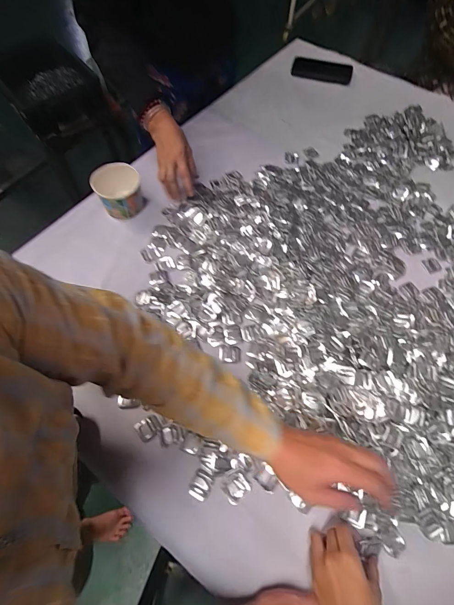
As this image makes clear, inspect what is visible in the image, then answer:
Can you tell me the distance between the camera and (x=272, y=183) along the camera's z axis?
716 mm

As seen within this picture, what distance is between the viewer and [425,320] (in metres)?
0.566

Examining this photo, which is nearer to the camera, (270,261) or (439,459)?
(439,459)

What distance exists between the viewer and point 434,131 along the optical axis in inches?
30.60

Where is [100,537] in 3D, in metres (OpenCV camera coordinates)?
(-0.403, 0.746, 1.012)

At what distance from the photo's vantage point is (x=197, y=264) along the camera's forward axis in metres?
0.623

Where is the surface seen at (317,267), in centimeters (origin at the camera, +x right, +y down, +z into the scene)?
(17.4, -6.7, 61.7)

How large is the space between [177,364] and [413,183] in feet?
2.285

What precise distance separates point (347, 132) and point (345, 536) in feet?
2.783

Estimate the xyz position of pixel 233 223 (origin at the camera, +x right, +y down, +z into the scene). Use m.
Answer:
(0.014, -0.161, 0.654)

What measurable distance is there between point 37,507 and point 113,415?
23.6 cm

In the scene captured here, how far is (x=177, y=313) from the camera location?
0.580m

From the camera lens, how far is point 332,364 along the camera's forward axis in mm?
514

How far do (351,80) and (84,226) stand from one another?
828 mm

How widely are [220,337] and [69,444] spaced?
29.9 cm

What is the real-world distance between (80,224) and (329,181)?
554mm

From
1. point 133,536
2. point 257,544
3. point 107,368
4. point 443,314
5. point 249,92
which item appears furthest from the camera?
point 133,536

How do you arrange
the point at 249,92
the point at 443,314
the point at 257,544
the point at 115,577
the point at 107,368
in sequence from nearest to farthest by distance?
the point at 107,368, the point at 257,544, the point at 443,314, the point at 249,92, the point at 115,577

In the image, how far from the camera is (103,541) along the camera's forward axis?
1.044 meters

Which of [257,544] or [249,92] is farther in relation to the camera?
[249,92]

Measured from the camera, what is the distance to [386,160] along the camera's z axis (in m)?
0.761

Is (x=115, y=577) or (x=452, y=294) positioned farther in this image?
(x=115, y=577)

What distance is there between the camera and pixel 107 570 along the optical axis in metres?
0.992
